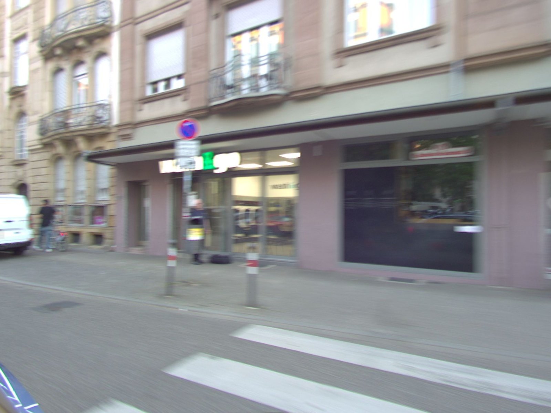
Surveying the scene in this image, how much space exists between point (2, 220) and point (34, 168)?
221 inches

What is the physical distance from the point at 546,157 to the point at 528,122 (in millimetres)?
673

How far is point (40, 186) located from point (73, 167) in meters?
2.23

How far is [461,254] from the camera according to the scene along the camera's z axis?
655 cm

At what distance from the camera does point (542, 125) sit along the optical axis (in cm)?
593

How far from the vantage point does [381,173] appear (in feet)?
24.1

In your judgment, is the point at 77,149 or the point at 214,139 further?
the point at 77,149

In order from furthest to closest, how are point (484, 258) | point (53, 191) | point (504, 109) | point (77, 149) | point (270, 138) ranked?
point (53, 191)
point (77, 149)
point (270, 138)
point (484, 258)
point (504, 109)

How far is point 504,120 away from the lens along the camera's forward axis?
5.89 metres

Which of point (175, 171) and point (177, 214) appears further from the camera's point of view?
point (177, 214)

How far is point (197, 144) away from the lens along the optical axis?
6.82 meters

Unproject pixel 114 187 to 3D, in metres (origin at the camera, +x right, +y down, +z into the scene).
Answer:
(-5.60, -0.63, 11.98)

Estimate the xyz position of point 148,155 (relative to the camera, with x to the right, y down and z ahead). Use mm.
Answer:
(-3742, -1473, 10172)

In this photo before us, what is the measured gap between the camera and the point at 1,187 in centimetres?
1646

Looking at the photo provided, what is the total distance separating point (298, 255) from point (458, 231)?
4005 mm

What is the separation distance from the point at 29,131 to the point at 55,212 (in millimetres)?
4956

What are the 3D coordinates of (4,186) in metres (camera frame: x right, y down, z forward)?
(-12.82, -0.92, 16.31)

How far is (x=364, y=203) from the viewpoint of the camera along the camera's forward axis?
7543mm

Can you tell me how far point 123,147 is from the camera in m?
9.76

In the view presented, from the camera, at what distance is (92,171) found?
13068mm

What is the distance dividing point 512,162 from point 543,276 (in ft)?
6.51

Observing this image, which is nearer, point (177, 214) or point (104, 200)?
point (177, 214)

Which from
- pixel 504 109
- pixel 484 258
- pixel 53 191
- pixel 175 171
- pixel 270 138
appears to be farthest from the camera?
pixel 53 191
